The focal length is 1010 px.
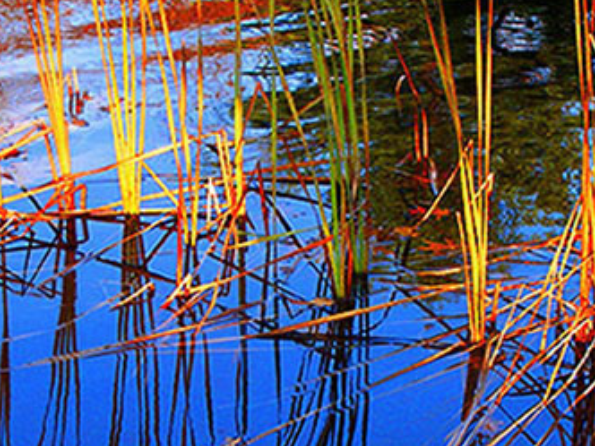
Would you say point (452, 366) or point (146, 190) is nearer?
point (452, 366)

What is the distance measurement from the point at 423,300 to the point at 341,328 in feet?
0.83

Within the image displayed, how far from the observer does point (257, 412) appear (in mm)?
2213

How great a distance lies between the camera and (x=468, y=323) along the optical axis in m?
2.34

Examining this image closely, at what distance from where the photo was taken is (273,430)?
84.3 inches

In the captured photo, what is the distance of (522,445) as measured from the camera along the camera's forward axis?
2.01 meters

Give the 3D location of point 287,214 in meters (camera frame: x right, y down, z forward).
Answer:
(-0.03, -0.03, 3.27)

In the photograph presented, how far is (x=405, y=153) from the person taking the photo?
3.70 m

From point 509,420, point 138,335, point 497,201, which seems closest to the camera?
point 509,420

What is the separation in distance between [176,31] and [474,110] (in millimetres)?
2431

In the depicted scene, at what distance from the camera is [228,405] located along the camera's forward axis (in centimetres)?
225

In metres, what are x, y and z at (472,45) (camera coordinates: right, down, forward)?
(0.89, -0.91, 5.12)

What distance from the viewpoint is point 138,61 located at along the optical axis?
5538 millimetres

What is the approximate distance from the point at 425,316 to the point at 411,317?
4 centimetres

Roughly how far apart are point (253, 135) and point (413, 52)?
3.76 feet

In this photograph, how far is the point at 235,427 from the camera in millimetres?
2169

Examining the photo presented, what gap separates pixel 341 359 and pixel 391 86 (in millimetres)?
2327

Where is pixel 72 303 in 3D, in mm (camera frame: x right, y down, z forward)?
(-610, 219, 2805)

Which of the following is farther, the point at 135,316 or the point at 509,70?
the point at 509,70

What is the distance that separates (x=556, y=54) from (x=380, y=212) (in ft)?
6.57

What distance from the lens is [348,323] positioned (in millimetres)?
2542

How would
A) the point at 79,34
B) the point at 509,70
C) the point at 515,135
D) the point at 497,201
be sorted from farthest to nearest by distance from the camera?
the point at 79,34, the point at 509,70, the point at 515,135, the point at 497,201

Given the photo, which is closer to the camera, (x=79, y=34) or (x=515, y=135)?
(x=515, y=135)
